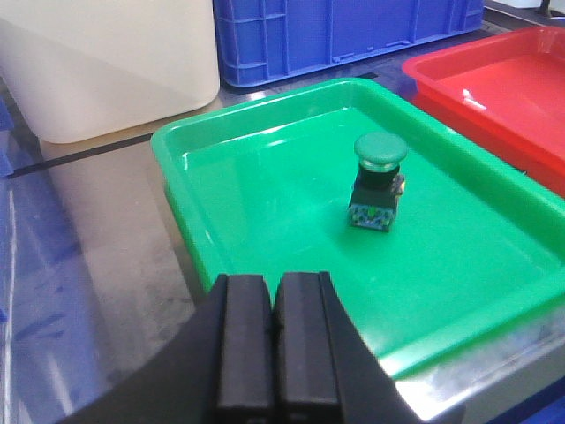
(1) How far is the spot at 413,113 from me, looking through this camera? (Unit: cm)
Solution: About 43.2cm from the camera.
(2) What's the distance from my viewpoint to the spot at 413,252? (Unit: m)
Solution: 0.327m.
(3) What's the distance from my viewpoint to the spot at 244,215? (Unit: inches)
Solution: I'd say 14.7in.
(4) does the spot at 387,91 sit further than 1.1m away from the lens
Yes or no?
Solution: No
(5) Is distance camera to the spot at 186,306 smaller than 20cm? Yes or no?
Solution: No
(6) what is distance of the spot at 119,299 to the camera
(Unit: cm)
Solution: Maybe 31.7cm.
